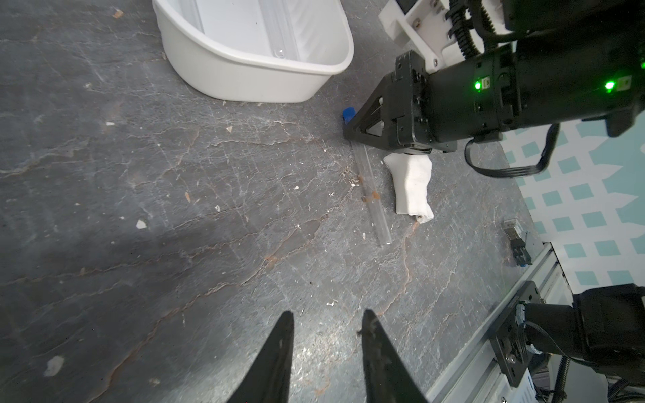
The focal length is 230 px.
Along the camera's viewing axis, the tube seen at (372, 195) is 0.27 m out.
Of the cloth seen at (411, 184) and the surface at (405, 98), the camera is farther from the cloth seen at (411, 184).
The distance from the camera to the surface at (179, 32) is 0.14 m.
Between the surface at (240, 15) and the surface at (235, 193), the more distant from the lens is the surface at (240, 15).
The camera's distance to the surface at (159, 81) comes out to 0.18 m.
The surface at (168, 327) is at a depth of 0.14 m.
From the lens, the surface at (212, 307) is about 0.15 m away.
